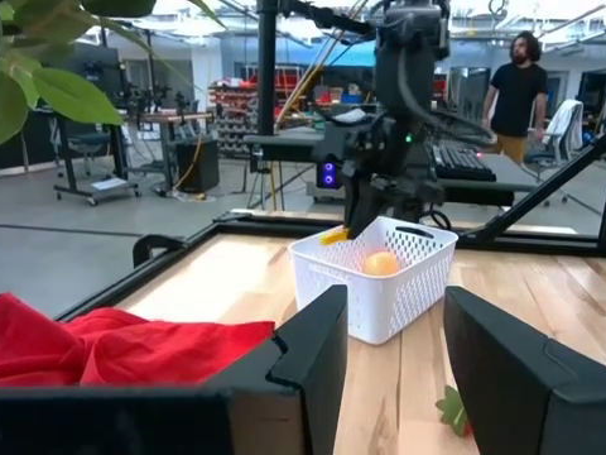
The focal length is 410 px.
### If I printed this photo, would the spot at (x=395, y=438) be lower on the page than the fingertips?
yes

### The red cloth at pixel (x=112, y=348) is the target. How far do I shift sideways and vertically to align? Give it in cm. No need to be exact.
22 centimetres to the left; 16 centimetres down

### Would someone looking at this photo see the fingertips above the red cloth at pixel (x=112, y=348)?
yes

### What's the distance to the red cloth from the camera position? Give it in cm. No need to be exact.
35 centimetres

